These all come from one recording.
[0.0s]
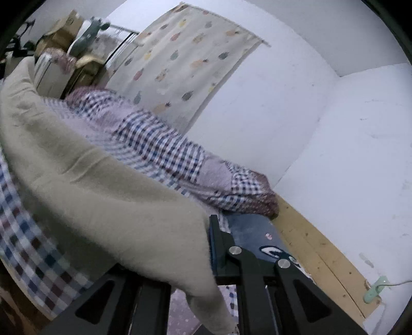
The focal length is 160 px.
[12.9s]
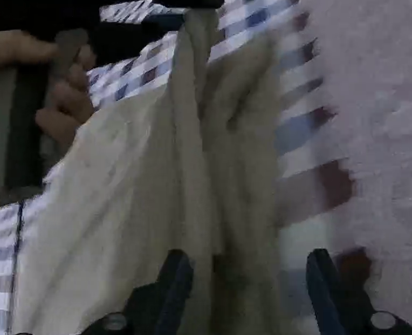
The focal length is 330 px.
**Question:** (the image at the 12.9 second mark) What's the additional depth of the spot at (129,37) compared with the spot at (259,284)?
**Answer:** 11.3 cm

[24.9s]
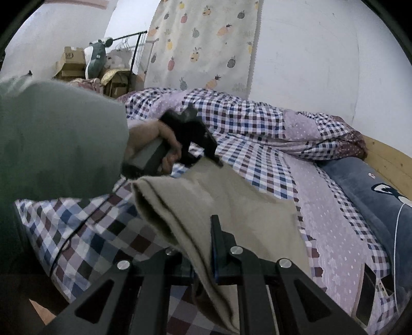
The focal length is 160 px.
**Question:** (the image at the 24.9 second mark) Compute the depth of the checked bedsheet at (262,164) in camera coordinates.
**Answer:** 61.0 cm

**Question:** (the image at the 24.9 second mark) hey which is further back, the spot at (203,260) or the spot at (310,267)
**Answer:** The spot at (310,267)

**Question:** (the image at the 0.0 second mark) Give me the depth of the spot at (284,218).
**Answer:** 107.9 cm

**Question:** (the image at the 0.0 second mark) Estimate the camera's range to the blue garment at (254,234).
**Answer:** 87.9 cm

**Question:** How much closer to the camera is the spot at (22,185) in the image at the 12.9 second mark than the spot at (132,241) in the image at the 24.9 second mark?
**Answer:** 4.4 cm

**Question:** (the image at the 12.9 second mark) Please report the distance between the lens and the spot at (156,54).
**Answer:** 42.9 cm

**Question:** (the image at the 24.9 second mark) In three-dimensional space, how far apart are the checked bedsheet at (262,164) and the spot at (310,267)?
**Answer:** 46.5 cm

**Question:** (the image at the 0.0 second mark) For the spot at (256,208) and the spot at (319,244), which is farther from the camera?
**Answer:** The spot at (256,208)

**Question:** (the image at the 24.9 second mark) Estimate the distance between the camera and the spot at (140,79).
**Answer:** 140.4 cm

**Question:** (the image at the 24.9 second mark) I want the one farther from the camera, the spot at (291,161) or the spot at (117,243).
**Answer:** The spot at (291,161)

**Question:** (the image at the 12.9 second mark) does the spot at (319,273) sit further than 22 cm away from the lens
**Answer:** No

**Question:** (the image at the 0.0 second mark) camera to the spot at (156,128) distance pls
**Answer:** 105.3 cm

